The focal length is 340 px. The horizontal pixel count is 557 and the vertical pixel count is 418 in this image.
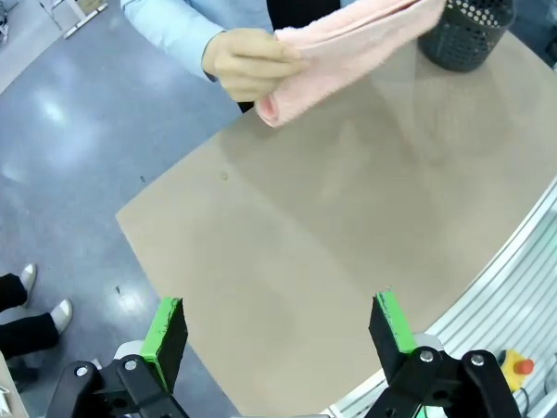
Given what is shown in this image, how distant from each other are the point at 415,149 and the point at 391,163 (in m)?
0.066

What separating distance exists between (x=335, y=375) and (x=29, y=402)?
2101mm

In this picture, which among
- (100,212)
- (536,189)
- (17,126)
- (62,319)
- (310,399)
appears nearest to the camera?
(310,399)

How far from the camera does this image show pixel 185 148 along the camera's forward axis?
1783 mm

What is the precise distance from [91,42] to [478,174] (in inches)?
113.42

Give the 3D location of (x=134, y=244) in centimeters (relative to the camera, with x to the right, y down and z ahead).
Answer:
(-31.2, 7.6, 68.3)

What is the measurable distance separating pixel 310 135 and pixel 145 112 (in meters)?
1.548

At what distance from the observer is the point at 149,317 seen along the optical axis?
1.531 meters

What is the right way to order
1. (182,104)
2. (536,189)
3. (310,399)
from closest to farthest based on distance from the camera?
1. (310,399)
2. (536,189)
3. (182,104)

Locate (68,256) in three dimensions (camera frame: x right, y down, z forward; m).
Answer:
(-1.225, 0.275, 1.680)

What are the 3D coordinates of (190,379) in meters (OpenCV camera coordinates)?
(-0.422, 0.816, 1.430)

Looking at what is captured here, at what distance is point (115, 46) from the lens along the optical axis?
7.117 feet

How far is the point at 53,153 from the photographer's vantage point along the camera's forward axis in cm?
193.0

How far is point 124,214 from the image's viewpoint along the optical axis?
709 mm

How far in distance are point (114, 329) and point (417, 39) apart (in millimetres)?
1797

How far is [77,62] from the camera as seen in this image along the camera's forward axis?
86.55 inches

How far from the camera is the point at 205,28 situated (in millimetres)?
424

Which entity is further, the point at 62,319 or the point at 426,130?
the point at 62,319

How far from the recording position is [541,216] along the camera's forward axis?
72.1 cm

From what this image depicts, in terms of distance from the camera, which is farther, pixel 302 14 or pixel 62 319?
pixel 62 319

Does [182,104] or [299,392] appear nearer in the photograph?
[299,392]

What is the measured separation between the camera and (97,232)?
5.580ft

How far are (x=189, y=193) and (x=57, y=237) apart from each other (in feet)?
5.076
